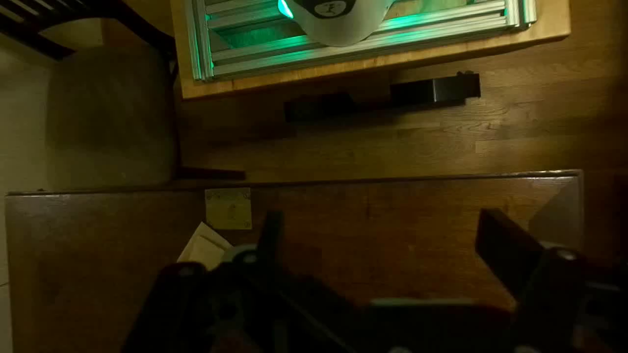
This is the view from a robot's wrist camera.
Give me the depth of the chair seat near (110, 117).
101 centimeters
Give me the depth of pixel (475, 211).
49 centimeters
Give me the depth of pixel (93, 66).
102 centimeters
Give me the depth of pixel (567, 101).
113 centimeters
